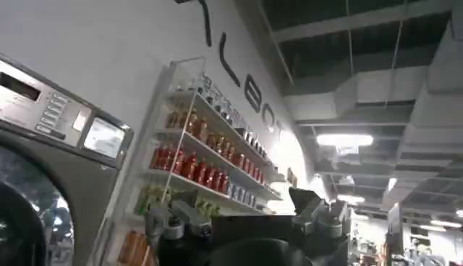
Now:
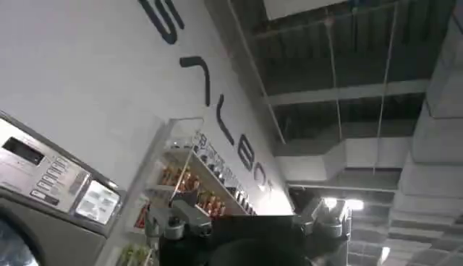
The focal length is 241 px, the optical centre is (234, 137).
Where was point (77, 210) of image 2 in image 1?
[84, 145]
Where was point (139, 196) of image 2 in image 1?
[149, 141]
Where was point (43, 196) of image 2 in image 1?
[48, 131]
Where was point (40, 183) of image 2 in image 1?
[43, 119]
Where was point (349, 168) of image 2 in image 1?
[359, 104]
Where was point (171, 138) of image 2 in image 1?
[174, 81]
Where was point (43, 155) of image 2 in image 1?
[39, 91]
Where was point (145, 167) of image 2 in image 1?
[152, 112]
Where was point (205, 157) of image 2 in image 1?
[210, 98]
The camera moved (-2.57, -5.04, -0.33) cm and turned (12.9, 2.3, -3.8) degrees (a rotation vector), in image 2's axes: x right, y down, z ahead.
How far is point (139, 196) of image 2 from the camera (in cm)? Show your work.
Match in image 1: (149, 141)
Lens distortion: small
Without the rotation = (149, 141) rotated by (-12.9, -2.3, 3.8) degrees = (133, 191)
Disparity in x = 133 - 139 = -6 px, too small to triangulate
Depth by eye ~ 171.8 cm
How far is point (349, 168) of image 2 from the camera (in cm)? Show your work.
Match in image 1: (359, 104)
Lens distortion: small
Without the rotation = (359, 104) rotated by (-12.9, -2.3, 3.8) degrees = (347, 166)
Disparity in x = 347 - 349 = -2 px, too small to triangulate
Depth by eye ~ 577.8 cm
